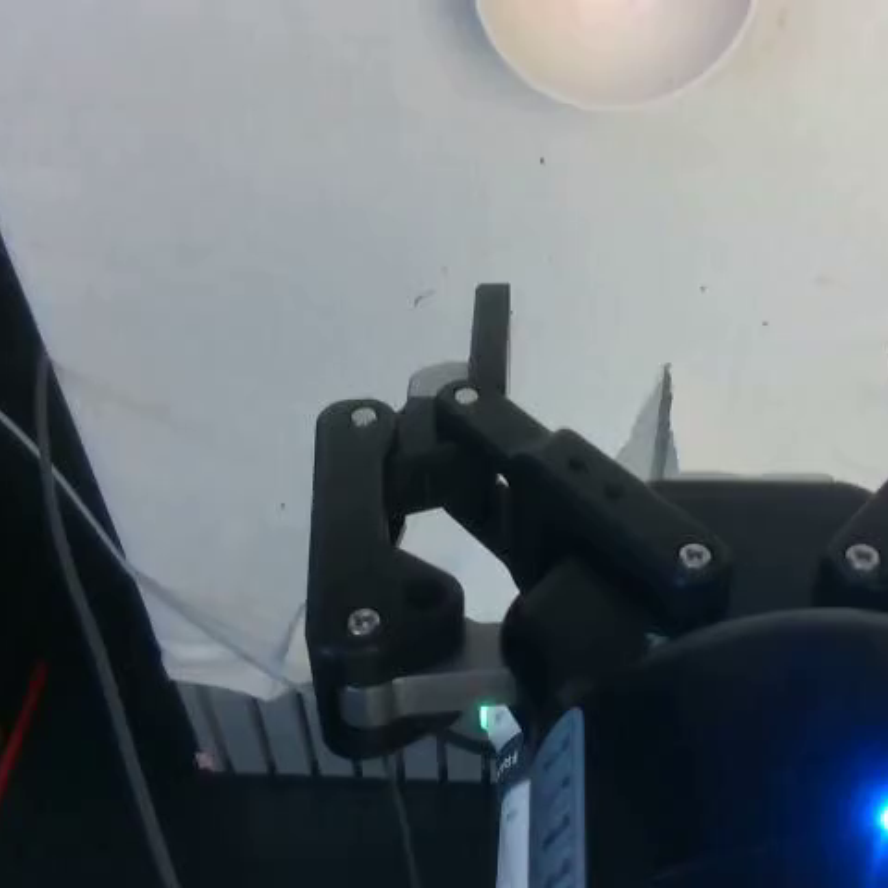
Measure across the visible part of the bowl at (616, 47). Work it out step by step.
Actual size ≈ 9.8 cm
Opposite edges: (498, 54), (727, 54)
Apparent size = 727 - 498 = 229 px
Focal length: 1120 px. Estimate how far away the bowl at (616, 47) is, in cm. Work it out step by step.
Distance from the camera = focal length * actual size / apparent size = 1120 * 9.8 / 229 = 47.9 cm
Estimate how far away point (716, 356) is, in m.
0.675
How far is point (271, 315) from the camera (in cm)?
66.4
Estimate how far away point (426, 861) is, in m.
1.087
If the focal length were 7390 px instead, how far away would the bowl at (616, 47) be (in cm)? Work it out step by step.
Distance from the camera = focal length * actual size / apparent size = 7390 * 9.8 / 229 = 316.3 cm
